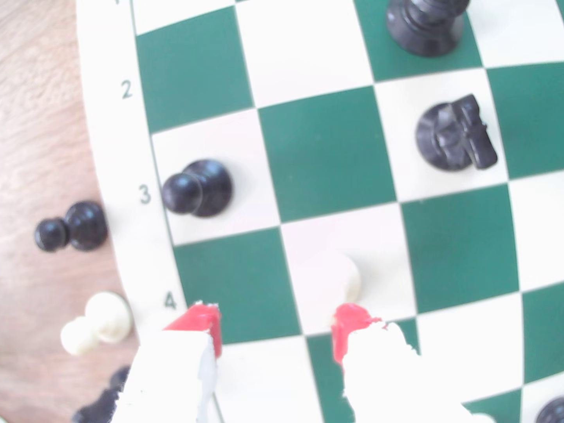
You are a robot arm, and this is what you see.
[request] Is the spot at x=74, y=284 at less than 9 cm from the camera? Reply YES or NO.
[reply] NO
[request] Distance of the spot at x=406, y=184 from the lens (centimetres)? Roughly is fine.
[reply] 14 cm
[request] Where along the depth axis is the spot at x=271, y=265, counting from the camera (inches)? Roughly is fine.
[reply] 6 in
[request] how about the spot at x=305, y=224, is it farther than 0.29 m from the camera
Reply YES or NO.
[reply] NO
